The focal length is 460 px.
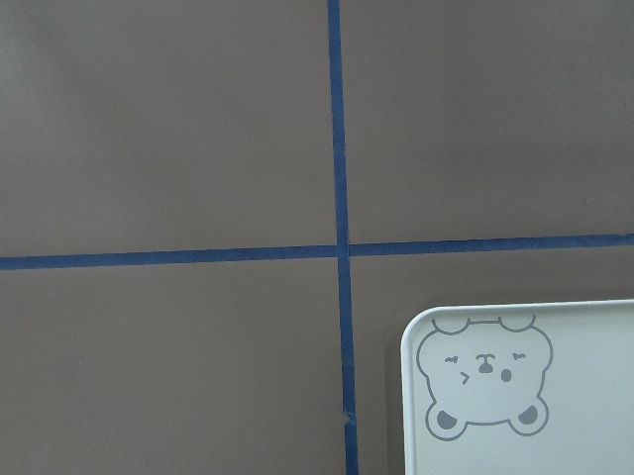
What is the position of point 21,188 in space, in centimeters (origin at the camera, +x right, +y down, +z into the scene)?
(-23.7, -4.1, 36.7)

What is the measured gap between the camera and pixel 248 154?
14.75 inches

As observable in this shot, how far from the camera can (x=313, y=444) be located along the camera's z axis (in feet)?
1.21

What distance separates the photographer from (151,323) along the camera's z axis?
0.37 metres

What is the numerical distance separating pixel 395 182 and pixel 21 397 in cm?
34.5

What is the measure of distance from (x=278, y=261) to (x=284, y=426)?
132mm

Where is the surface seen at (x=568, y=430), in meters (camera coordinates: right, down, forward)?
(0.205, 0.157, 0.376)

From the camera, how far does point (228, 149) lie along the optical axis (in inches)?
14.73

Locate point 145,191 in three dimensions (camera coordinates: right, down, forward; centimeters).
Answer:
(-13.9, -3.9, 37.1)

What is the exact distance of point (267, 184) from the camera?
1.229ft

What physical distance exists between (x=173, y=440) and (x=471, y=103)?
366mm

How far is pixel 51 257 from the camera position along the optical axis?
0.37 m

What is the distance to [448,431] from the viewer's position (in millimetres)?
372

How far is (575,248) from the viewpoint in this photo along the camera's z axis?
384mm

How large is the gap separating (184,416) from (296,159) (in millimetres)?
225

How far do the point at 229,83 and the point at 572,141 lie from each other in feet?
0.95

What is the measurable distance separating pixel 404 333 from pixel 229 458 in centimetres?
17.2

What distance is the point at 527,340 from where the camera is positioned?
1.238ft
